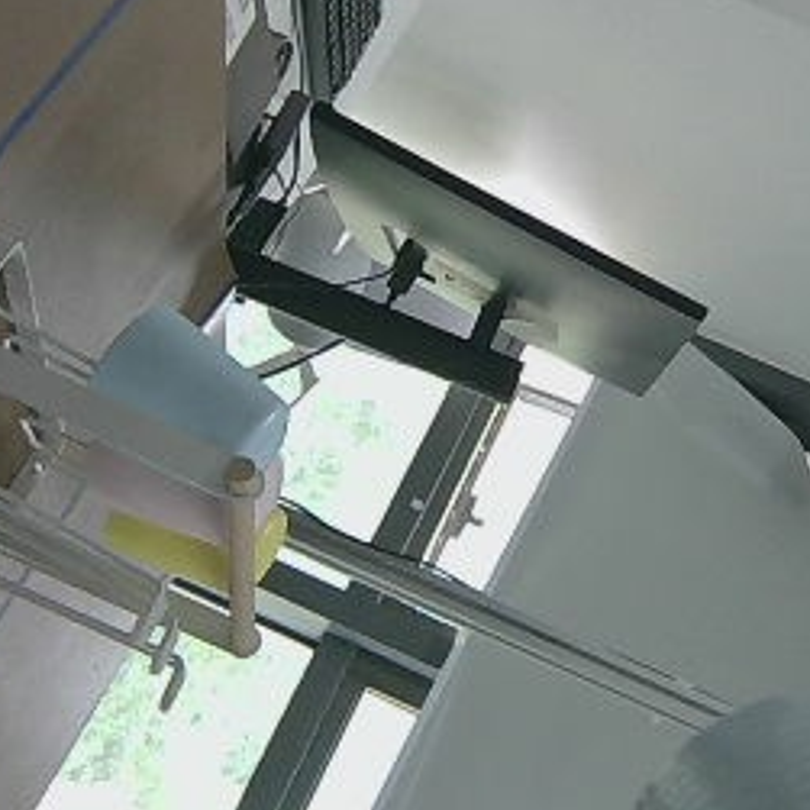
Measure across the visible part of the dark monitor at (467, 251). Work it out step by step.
Physical size: about 31.5 cm
Opposite edges: (318, 172), (668, 359)
Size in the image = sqrt((668 - 318)^2 + (359 - 172)^2) = 397 px
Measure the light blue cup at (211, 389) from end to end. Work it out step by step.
Physical size: about 9.0 cm
Opposite edges: (119, 343), (286, 427)
Size in the image = sqrt((286 - 119)^2 + (427 - 343)^2) = 187 px
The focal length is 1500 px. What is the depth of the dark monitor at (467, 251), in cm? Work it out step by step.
Distance from the camera = focal length * physical size / size in the image = 1500 * 31.5 / 397 = 119.0 cm
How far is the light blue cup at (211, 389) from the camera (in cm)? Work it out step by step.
Distance from the camera = focal length * physical size / size in the image = 1500 * 9.0 / 187 = 72.2 cm
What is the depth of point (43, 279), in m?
0.81
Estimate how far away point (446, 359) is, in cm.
128.7
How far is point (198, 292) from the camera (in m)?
1.11
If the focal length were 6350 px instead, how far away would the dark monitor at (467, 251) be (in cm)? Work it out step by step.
Distance from the camera = focal length * physical size / size in the image = 6350 * 31.5 / 397 = 503.8 cm
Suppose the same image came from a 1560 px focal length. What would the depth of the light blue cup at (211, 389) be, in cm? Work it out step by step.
Distance from the camera = focal length * physical size / size in the image = 1560 * 9.0 / 187 = 75.1 cm
